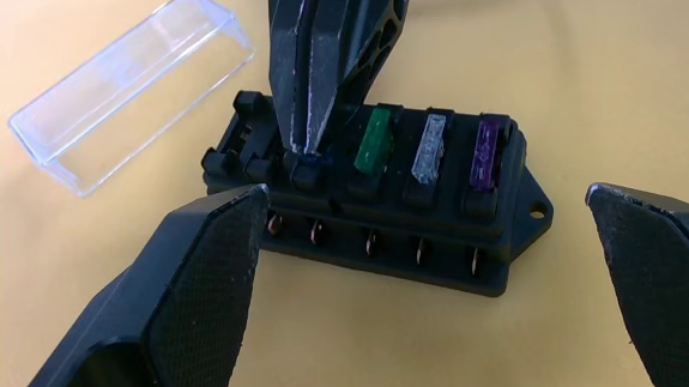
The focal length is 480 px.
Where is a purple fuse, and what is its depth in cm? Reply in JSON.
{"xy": [485, 147], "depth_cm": 13.0}
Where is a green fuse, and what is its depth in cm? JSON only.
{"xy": [375, 140], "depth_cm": 13.5}
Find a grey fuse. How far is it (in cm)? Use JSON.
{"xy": [429, 145], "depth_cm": 13.4}
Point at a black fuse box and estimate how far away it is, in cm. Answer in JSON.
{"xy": [396, 216], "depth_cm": 13.4}
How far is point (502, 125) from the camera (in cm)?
13.3
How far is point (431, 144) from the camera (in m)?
0.134
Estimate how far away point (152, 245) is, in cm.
6.9
